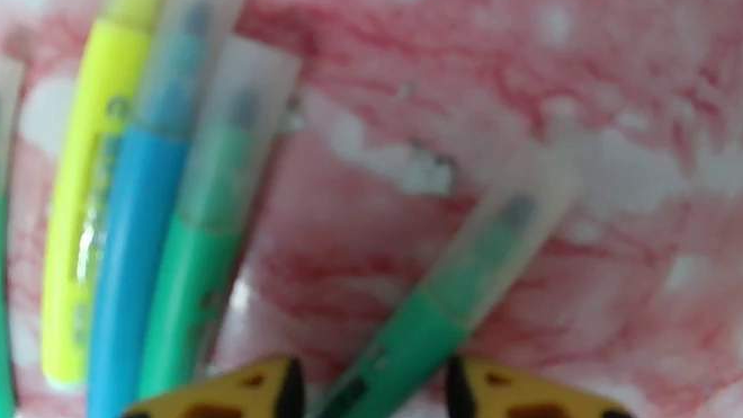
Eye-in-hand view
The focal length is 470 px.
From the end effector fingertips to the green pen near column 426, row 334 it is 1.6 cm.
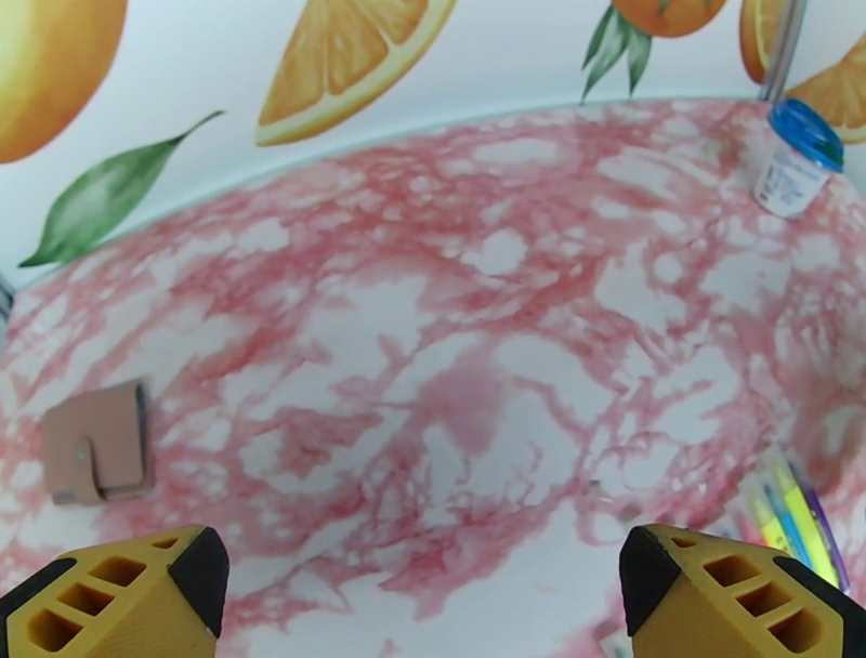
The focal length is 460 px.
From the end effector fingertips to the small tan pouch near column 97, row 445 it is 27.0 cm.
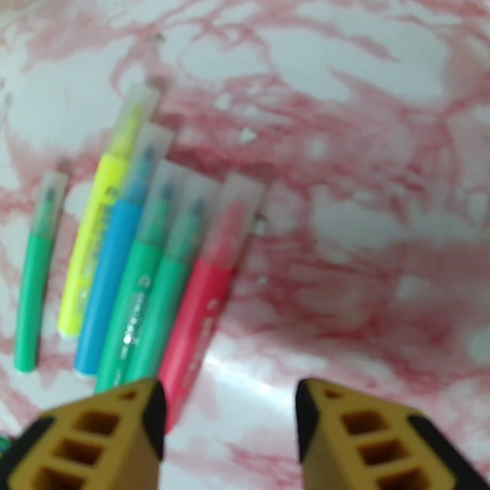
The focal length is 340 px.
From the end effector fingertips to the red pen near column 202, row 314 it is 4.7 cm.
